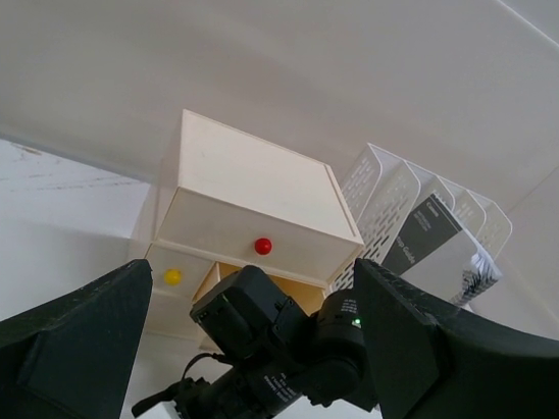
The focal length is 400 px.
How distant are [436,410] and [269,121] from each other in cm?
70.0

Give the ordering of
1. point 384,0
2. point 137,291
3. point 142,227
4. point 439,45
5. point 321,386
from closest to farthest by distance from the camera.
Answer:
point 137,291
point 321,386
point 142,227
point 384,0
point 439,45

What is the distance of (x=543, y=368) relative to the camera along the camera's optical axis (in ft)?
0.161

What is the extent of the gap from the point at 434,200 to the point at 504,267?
0.437 m

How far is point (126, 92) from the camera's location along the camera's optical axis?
0.668 metres

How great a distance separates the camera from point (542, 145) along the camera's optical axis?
34.88 inches

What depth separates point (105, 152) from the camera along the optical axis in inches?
28.68

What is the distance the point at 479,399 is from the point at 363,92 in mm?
730

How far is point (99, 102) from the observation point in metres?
0.671

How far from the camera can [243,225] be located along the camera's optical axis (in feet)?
1.388

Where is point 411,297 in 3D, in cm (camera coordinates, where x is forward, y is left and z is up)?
(10.3, -3.4, -2.3)

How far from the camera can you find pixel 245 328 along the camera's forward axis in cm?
31.4

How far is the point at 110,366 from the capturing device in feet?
0.352

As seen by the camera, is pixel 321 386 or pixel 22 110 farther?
pixel 22 110

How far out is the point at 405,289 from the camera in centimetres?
10.9

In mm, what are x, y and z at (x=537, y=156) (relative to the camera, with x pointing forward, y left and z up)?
(903, -571, 117)

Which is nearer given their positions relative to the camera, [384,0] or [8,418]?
[8,418]

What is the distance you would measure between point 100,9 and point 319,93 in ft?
1.232

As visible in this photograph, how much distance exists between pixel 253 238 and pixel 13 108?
1.674 ft

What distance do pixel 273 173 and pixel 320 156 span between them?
336 millimetres

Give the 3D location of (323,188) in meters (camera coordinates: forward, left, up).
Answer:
(0.533, -0.058, 0.028)

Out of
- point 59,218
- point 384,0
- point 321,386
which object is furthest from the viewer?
point 384,0

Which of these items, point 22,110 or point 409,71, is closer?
point 22,110
